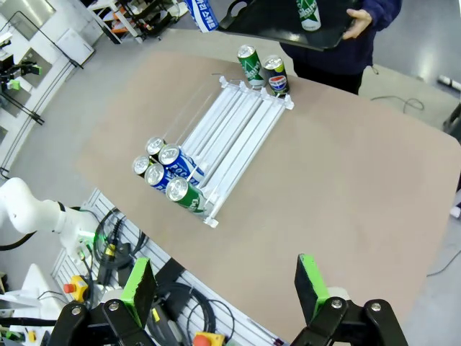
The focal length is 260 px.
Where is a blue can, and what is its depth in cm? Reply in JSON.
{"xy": [171, 156], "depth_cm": 55.6}
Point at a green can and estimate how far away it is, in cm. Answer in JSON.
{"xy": [247, 55], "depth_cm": 61.2}
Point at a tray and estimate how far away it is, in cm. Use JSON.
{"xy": [272, 19], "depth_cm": 68.2}
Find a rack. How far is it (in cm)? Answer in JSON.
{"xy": [225, 140], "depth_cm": 68.9}
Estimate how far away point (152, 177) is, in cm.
55.4
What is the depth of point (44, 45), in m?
2.816
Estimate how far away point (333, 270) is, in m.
0.487
